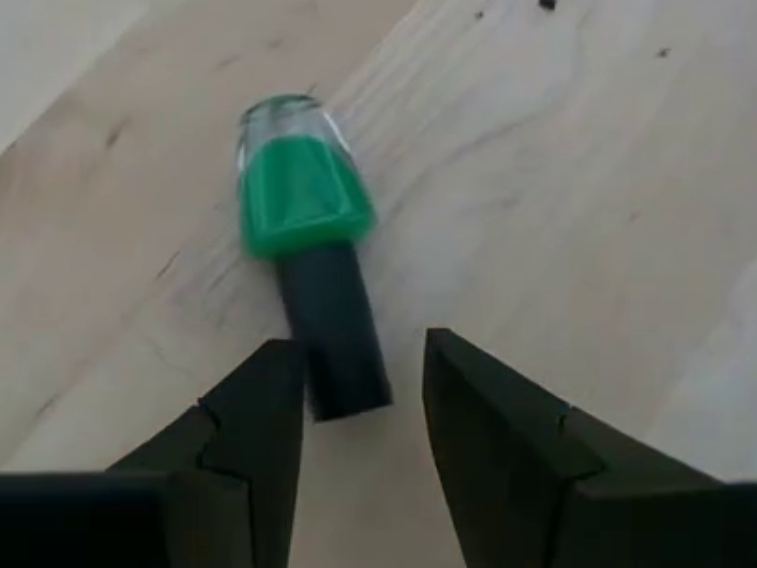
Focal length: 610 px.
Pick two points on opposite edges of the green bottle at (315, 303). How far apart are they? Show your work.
Actual size ≈ 6.8 cm
Edge pixels: (296, 96), (326, 419)
Size in the image = sqrt((326 - 296)^2 + (419 - 96)^2) = 324 px
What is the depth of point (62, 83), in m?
0.14
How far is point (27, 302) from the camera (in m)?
0.12
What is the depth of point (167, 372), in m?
0.12
